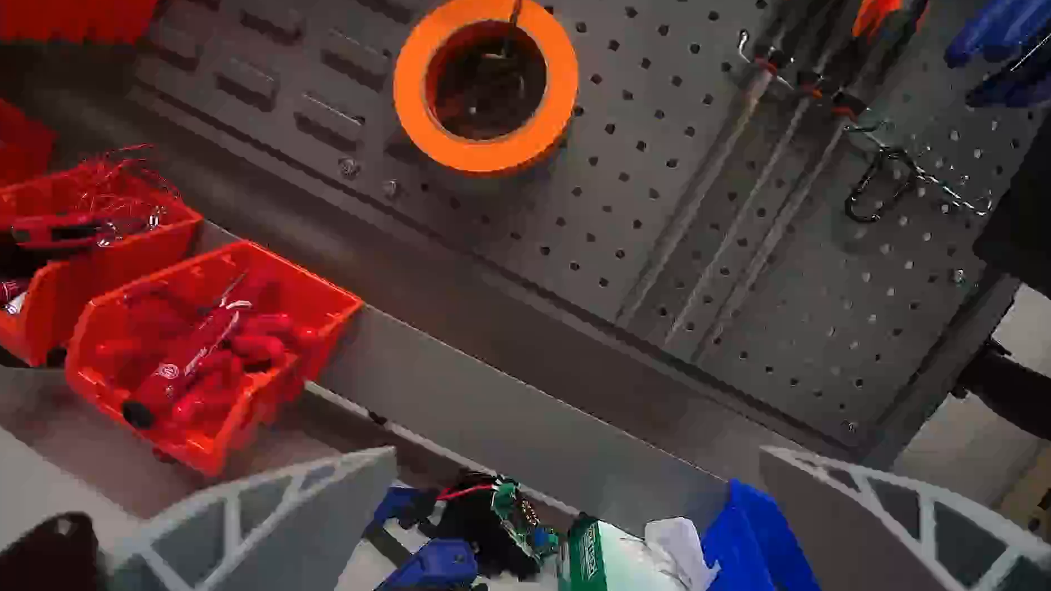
Query: How much is the width of the orange tape roll at (467, 22) in meters?
Result: The estimated width of the orange tape roll at (467, 22) is 0.115 m.
Query: Estimate the camera's range to the orange tape roll at (467, 22). I need it in meters.
Result: The estimated depth of the orange tape roll at (467, 22) from the camera is 0.329 m.
